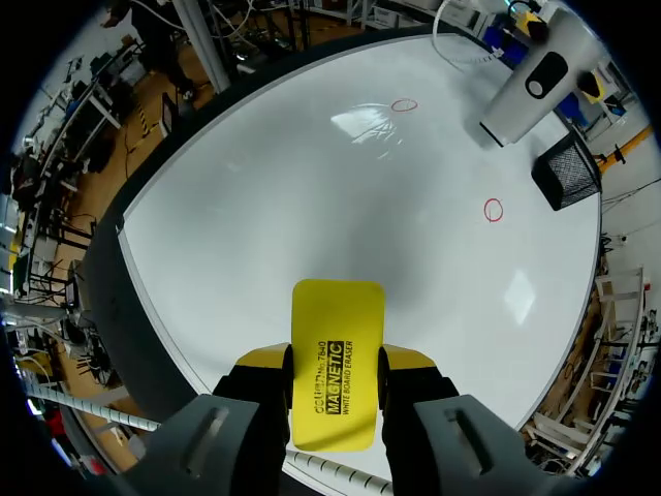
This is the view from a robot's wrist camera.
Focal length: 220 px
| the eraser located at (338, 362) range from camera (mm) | 94 |
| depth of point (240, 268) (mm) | 179 |
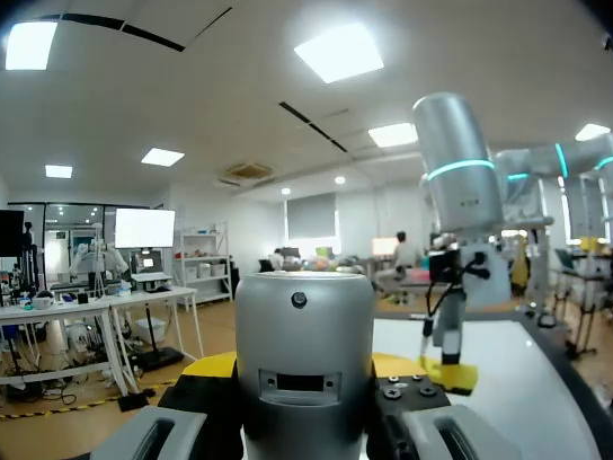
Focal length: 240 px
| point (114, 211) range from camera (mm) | 3969 |
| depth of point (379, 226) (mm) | 5006 |
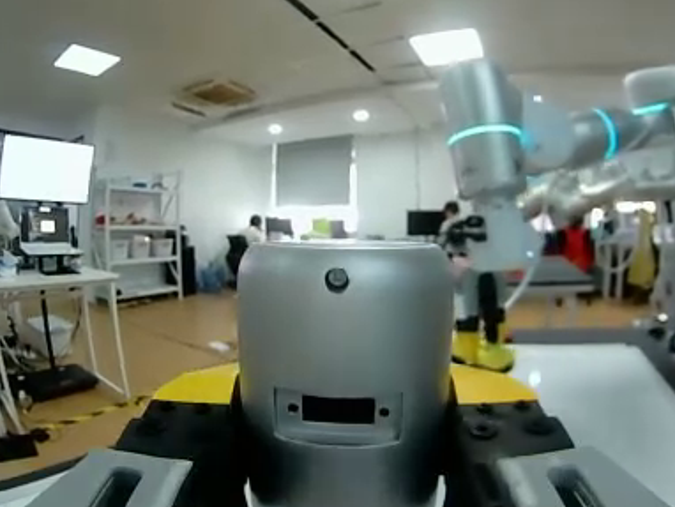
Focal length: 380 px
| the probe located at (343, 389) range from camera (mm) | 74 |
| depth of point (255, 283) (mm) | 80 |
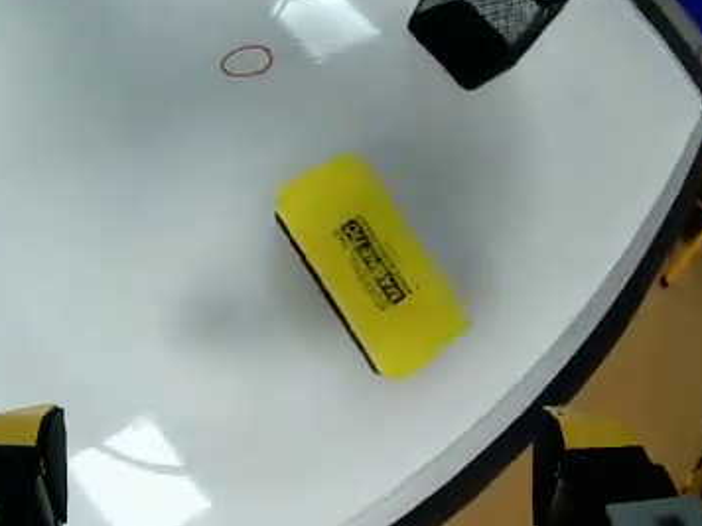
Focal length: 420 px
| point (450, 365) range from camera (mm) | 223 |
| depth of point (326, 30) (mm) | 254 |
